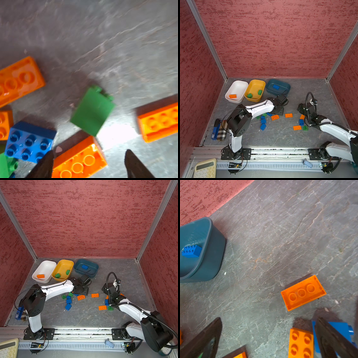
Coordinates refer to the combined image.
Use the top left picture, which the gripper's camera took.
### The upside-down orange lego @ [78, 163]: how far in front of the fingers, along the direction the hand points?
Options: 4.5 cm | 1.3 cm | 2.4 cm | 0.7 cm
2.4 cm

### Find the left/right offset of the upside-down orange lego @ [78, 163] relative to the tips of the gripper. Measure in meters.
Left by 0.013 m

